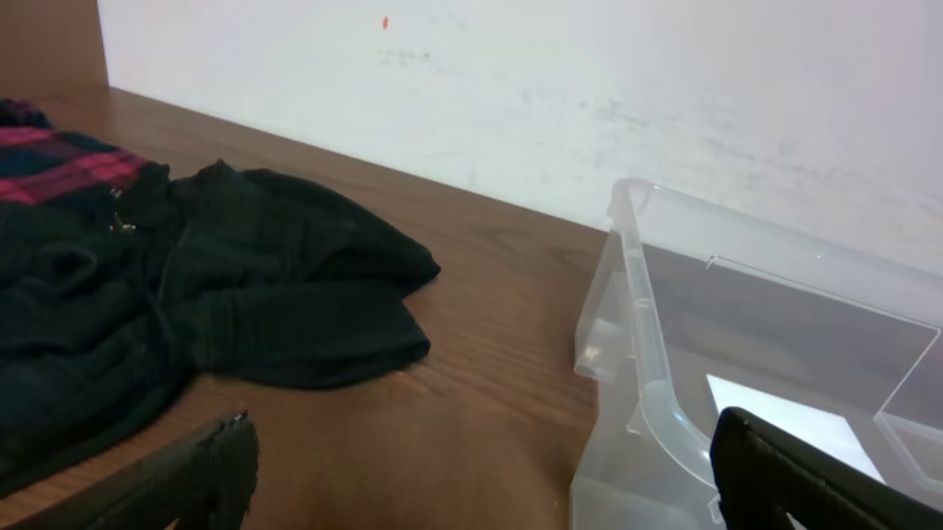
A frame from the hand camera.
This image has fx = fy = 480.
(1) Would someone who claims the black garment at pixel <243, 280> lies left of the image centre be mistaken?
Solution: No.
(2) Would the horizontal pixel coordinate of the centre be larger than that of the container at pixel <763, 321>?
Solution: No.
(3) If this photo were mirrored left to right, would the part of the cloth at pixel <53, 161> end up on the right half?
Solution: Yes.
